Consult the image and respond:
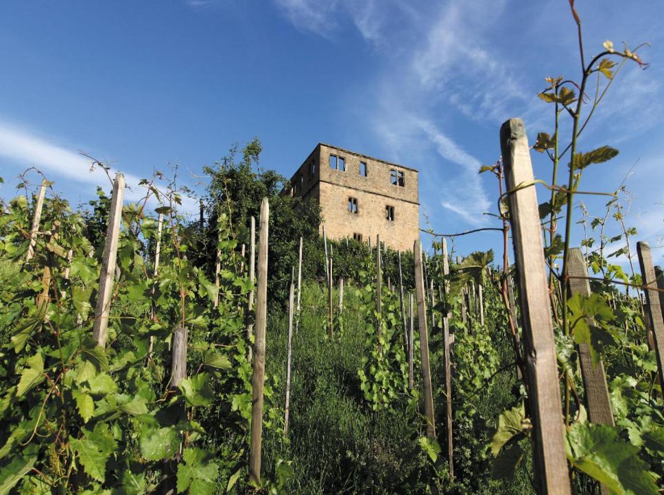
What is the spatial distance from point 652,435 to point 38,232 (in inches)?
131

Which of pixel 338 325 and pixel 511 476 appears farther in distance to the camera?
pixel 338 325

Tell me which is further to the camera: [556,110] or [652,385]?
[652,385]

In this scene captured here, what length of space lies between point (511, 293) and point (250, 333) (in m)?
3.92

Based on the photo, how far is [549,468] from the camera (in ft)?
3.12

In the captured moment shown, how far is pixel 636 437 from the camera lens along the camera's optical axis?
6.48 ft

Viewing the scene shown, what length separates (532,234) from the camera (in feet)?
3.35

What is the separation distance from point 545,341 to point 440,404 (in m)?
2.49

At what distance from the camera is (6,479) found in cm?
169

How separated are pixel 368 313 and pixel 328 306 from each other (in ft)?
10.6

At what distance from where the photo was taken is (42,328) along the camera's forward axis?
2.31 m

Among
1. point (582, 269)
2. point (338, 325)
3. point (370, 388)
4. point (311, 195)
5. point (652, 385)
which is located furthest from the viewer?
point (311, 195)

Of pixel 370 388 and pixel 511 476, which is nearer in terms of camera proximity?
pixel 511 476

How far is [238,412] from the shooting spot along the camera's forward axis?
11.6 ft

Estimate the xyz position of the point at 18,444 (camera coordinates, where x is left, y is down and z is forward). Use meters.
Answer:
(1.41, 0.89, 1.83)

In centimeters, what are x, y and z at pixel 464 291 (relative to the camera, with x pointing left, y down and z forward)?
(-247, 82, 744)

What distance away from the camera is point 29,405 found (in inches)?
81.8

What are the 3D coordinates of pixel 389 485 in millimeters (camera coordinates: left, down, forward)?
(-414, 1717, 2900)

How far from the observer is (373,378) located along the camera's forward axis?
4681 millimetres

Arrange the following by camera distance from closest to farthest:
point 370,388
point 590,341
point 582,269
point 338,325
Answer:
1. point 590,341
2. point 582,269
3. point 370,388
4. point 338,325

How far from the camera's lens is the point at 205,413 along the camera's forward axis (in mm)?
3803

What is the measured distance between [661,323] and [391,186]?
26.1 meters

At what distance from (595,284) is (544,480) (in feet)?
3.87
